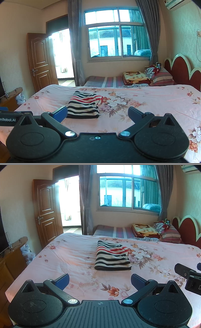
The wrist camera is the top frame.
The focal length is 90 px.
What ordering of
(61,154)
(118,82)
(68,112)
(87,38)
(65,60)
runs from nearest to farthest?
(61,154)
(68,112)
(118,82)
(87,38)
(65,60)

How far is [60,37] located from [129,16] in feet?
9.66

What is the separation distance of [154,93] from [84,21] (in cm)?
227.6

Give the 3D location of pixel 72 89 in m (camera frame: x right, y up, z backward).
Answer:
(-0.265, -0.044, -0.942)

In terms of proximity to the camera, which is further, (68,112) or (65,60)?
(65,60)

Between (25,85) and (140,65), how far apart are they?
278.0 centimetres

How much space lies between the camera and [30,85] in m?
1.80

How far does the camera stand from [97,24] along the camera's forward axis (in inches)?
76.61

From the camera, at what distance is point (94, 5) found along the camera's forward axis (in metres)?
1.76

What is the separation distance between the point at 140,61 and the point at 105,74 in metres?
0.94

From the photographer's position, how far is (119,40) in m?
2.09

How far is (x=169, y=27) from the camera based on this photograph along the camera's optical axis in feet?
4.62

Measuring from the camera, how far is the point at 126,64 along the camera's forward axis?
2.15 meters

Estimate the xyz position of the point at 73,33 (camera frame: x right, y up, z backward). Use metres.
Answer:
(-0.591, 1.222, -1.923)

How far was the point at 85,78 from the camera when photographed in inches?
93.19

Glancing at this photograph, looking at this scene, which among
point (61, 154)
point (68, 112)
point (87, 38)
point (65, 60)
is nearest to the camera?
point (61, 154)

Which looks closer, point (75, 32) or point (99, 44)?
point (75, 32)

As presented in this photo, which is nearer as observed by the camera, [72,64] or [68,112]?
[68,112]

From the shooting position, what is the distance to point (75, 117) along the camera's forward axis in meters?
0.53

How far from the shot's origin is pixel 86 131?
436 mm

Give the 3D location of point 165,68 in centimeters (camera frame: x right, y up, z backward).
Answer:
(165.7, 41.8, -184.1)

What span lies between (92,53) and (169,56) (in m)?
2.01

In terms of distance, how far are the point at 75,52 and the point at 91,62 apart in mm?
485
